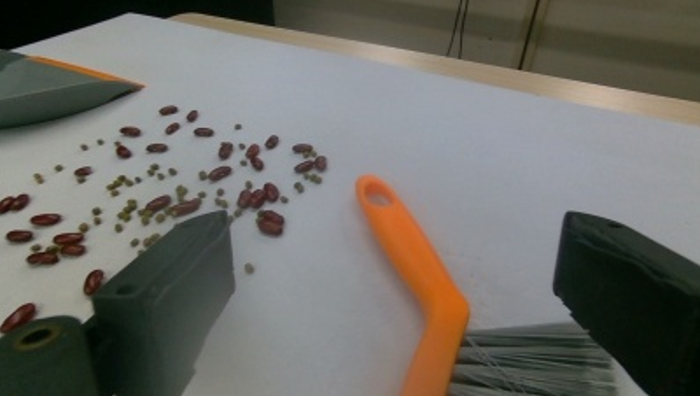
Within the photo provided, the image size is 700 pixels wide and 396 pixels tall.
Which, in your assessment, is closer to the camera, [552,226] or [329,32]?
[552,226]

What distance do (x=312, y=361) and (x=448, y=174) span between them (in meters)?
0.156

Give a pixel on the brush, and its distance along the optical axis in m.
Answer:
(424,275), 0.181 m

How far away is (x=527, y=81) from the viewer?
1.376ft

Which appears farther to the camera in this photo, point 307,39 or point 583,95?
point 307,39

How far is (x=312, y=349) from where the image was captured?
169 mm

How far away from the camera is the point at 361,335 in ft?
0.567

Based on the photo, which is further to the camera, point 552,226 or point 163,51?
point 163,51

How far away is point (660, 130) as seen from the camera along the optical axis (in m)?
0.295

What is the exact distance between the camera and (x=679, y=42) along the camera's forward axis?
3.565 ft

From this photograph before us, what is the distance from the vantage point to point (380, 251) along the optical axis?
211mm

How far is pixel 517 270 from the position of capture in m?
0.198

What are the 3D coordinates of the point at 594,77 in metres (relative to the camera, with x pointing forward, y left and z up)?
(1.251, -0.818, 0.401)

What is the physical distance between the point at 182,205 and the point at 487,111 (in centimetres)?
25.3

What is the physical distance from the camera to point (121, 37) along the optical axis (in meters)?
0.504

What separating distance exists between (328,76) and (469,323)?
0.292 m

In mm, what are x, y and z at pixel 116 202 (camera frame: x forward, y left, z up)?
(251, 153, -3)
